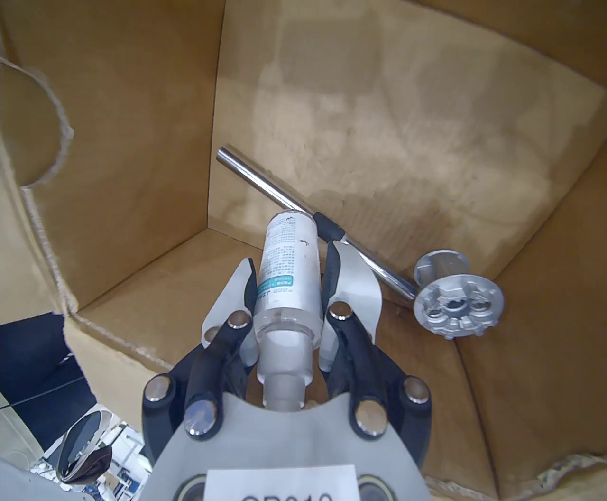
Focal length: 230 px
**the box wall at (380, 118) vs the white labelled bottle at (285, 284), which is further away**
The box wall.

